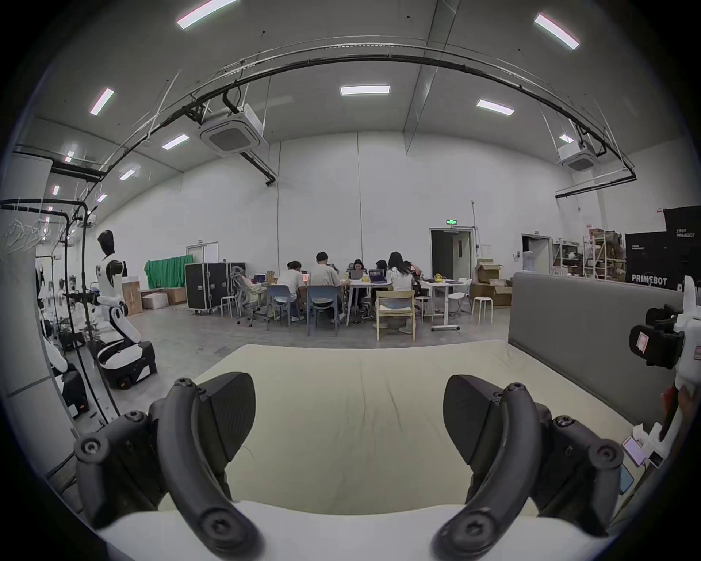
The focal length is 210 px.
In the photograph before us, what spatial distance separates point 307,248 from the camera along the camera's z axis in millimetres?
6180

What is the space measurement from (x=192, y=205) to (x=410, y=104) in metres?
8.31

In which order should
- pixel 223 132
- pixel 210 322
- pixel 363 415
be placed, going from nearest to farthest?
pixel 363 415, pixel 223 132, pixel 210 322

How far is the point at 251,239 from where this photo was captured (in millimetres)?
6251

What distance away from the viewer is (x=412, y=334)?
2.92m

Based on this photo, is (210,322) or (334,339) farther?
(210,322)

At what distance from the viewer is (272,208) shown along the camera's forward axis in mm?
6137

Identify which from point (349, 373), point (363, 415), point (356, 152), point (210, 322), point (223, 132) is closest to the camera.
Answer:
point (363, 415)

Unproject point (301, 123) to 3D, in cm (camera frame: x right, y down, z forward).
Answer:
(-151.2, -489.2, 509.7)

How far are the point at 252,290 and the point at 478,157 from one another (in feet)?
26.43

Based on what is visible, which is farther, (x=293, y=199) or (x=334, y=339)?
(x=293, y=199)

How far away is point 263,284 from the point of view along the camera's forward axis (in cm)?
393.5

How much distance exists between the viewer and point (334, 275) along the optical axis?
3.30 metres

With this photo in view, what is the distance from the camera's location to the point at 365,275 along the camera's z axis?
4238 mm

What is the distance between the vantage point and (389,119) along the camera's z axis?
507.0cm

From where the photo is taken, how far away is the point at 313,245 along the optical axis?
6161 millimetres

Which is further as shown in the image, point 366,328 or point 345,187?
point 345,187

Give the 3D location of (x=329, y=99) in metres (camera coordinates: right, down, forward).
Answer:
(-0.577, -4.859, 4.142)

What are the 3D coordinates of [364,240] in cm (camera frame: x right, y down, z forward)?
(40.9, -121.5, 606.2)

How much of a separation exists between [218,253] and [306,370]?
7.02 meters

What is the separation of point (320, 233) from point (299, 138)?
3.57 meters

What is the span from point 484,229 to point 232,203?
8.61 meters

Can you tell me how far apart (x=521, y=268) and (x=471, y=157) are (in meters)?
4.29
